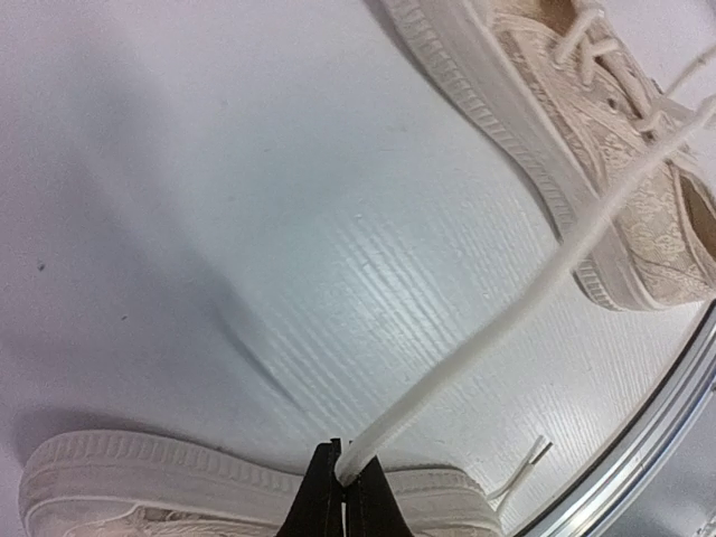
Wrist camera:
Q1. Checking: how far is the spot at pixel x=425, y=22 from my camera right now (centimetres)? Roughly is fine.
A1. 13 cm.

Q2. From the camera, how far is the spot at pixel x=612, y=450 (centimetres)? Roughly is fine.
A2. 23 cm.

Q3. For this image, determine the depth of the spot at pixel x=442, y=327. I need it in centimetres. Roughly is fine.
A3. 18 cm.

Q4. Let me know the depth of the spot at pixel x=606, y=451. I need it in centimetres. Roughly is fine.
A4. 23 cm.

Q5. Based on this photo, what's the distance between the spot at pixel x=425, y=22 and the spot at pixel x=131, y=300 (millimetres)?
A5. 168 mm.

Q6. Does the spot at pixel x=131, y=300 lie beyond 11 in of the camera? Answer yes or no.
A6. No.

